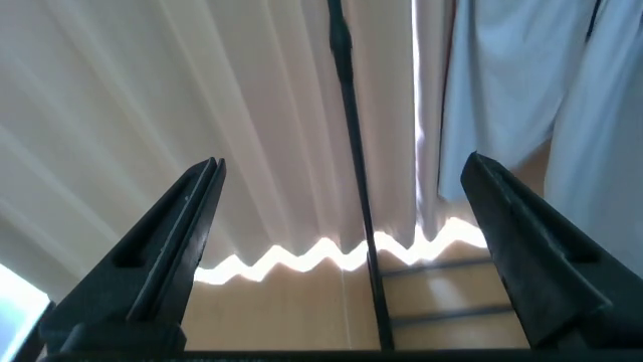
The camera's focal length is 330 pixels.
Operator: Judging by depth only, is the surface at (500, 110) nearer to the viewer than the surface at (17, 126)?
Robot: Yep.
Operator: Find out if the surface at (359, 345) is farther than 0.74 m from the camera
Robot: Yep.
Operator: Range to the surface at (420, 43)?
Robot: Close to 0.64 m.
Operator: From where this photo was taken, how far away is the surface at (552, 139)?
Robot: I'd estimate 0.59 m.
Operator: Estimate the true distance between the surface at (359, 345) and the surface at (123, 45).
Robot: ~0.94 m
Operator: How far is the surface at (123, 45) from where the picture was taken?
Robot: Its depth is about 0.65 m.
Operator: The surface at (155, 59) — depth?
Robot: It's roughly 0.68 m from the lens.
